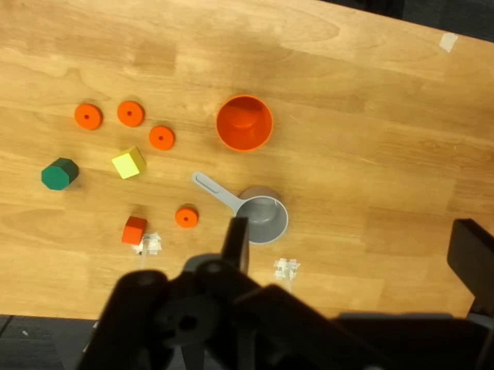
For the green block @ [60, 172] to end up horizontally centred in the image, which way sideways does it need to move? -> right
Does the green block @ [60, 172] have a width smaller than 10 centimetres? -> yes
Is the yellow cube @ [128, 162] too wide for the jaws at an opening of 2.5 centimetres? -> yes
